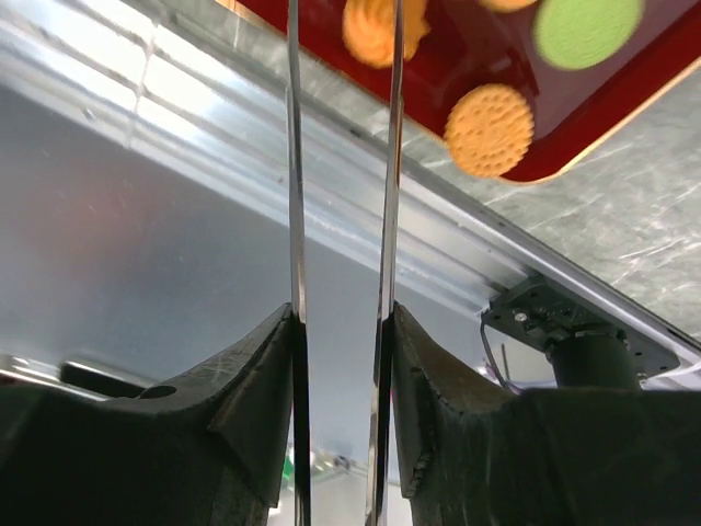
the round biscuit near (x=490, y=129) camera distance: 9in
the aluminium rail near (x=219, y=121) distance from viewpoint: 10in
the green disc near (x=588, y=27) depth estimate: 8in
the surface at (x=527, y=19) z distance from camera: 8in
